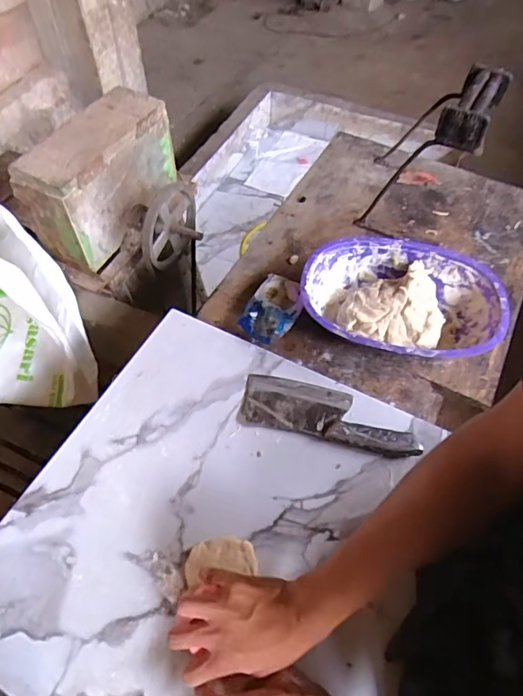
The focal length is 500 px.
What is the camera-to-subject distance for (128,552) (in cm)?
62.2

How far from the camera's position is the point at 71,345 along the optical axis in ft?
3.364

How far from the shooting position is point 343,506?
0.644m

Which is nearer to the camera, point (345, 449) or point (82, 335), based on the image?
point (345, 449)

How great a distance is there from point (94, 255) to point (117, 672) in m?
0.780

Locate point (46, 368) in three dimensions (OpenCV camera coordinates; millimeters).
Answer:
(-451, 39, 1058)

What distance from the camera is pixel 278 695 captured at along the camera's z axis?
19.55 inches

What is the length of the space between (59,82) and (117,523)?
1.770m

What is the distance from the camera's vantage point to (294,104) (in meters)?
2.374

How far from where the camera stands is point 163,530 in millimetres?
634

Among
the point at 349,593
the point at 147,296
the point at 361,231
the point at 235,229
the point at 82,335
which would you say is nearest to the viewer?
the point at 349,593

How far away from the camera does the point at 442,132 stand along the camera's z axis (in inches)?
29.14

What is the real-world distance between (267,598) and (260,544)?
0.383ft

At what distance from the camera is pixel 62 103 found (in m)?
1.818

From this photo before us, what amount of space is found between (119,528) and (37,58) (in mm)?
1801

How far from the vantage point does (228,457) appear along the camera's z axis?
0.683 metres

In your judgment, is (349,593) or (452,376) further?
(452,376)

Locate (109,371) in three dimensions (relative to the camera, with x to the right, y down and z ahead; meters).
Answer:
(-0.373, 0.054, 1.240)

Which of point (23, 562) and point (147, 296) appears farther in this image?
point (147, 296)

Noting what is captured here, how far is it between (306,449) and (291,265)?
0.350 m

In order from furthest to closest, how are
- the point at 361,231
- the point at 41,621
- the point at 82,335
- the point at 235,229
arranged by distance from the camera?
the point at 235,229 > the point at 82,335 > the point at 361,231 > the point at 41,621

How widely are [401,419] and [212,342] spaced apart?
304 millimetres

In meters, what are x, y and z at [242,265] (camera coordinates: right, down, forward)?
(-0.034, -0.150, 0.888)
